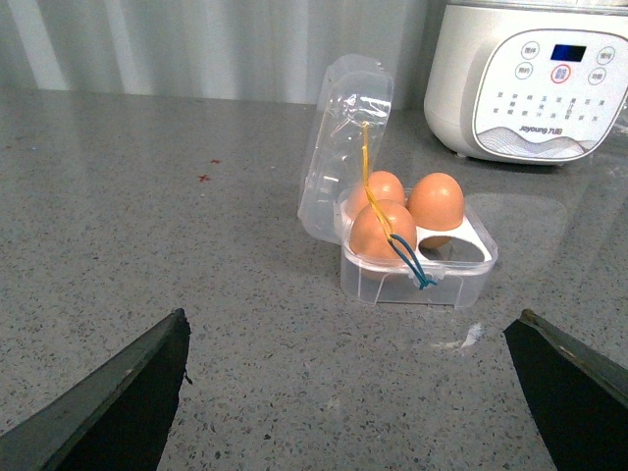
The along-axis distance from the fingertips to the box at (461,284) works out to 5 inches.
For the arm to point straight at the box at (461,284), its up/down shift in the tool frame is 3 inches down.
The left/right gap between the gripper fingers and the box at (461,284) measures 3 inches right.
